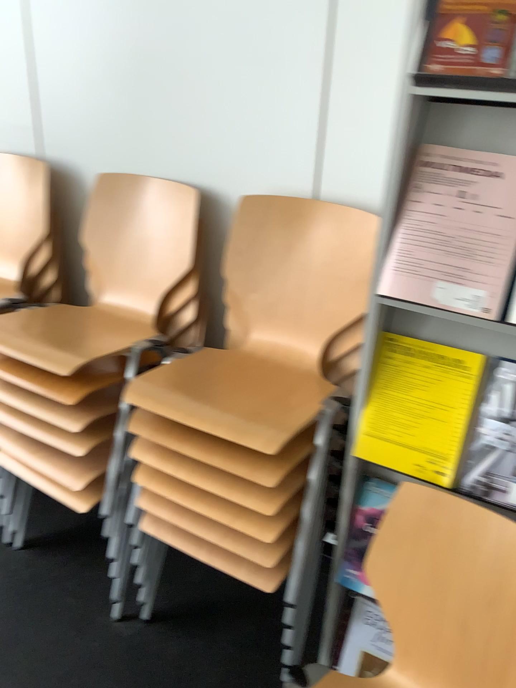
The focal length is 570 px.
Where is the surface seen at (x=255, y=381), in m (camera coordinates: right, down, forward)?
(0.00, 0.11, 1.40)

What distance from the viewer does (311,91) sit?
1.44m

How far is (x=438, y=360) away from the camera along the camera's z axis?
1149 mm

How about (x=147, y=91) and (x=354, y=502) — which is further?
(x=147, y=91)

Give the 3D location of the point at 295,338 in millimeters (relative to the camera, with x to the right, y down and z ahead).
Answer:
(105, 6, 1549)

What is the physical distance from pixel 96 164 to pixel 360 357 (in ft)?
3.45

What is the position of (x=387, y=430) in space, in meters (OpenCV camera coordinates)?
(0.27, 0.20, 1.19)

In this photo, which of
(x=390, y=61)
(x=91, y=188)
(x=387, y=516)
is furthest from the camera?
(x=91, y=188)

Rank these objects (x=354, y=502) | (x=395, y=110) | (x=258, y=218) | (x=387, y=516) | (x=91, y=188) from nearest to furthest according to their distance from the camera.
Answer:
1. (x=395, y=110)
2. (x=387, y=516)
3. (x=354, y=502)
4. (x=258, y=218)
5. (x=91, y=188)

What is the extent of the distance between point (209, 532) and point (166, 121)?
1150mm

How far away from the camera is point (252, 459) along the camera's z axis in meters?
1.21

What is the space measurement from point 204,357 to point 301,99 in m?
0.71

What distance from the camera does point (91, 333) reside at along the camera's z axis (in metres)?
1.62

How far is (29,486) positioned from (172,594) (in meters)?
0.60

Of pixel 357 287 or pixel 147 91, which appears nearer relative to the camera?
pixel 357 287

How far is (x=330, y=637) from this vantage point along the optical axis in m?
1.61

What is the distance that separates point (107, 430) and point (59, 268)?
745 millimetres

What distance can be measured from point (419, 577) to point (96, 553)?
1.25m

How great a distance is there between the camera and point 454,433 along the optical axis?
3.76ft

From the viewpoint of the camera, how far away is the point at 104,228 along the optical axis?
5.96ft

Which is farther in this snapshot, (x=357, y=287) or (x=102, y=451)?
(x=102, y=451)

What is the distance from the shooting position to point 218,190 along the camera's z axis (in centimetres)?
166

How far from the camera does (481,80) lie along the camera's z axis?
881mm
